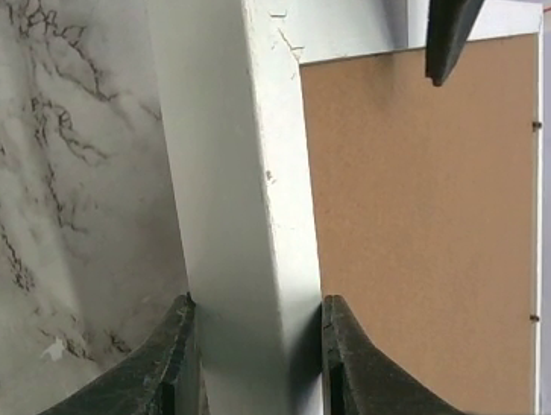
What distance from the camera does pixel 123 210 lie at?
9.52 inches

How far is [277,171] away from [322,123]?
0.028 m

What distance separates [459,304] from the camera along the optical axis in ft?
0.878

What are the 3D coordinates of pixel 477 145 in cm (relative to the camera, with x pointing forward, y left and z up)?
(26.7, -9.1, 2.8)

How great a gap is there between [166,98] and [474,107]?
0.566 feet

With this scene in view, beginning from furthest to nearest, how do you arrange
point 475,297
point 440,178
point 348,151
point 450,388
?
point 475,297 > point 450,388 > point 440,178 > point 348,151

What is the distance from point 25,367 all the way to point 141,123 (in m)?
0.109

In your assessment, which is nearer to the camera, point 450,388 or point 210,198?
point 210,198

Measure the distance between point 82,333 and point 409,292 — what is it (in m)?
0.120

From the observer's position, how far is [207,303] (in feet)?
0.442

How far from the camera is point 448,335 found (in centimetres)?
25.9

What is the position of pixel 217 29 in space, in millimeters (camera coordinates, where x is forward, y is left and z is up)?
(114, 11, 33)

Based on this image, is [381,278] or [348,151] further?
[381,278]

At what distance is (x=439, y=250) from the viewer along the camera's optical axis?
238mm

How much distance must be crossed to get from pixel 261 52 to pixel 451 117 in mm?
137

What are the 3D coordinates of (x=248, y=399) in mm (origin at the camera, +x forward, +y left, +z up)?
(137, 6, -45)

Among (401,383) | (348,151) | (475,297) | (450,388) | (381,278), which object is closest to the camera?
(401,383)

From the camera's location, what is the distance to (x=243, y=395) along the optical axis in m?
0.138

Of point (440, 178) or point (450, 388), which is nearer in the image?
point (440, 178)

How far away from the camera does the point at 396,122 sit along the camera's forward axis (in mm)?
186

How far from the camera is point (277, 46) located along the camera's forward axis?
0.391 feet

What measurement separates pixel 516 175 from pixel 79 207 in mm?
236

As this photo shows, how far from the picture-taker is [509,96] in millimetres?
306
